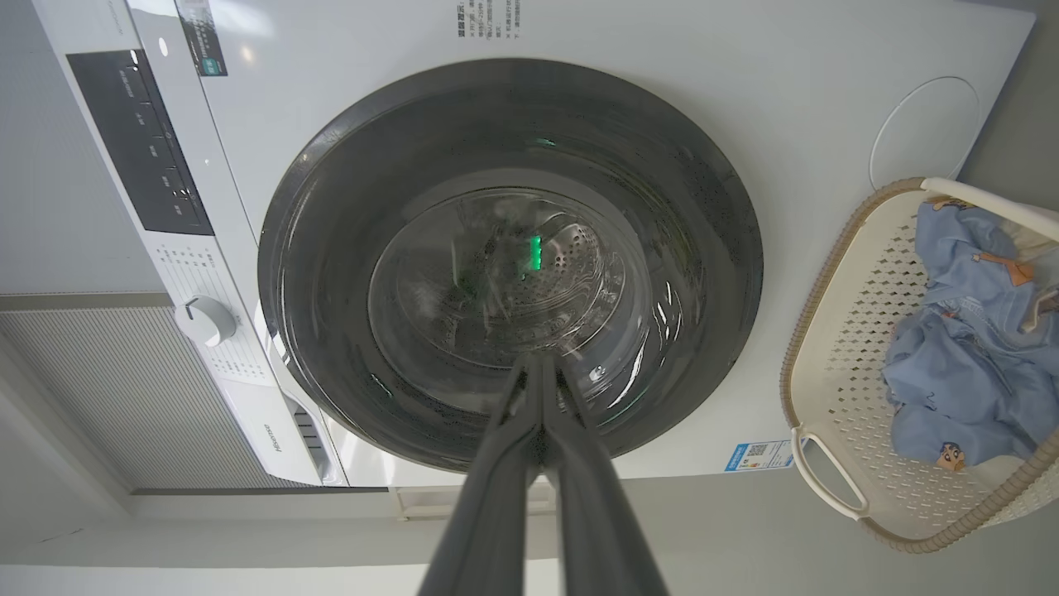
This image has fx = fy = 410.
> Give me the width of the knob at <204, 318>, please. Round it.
5 cm
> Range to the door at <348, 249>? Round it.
36 cm
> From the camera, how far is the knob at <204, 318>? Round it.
41 cm
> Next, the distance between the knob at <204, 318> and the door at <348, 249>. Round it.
19 cm
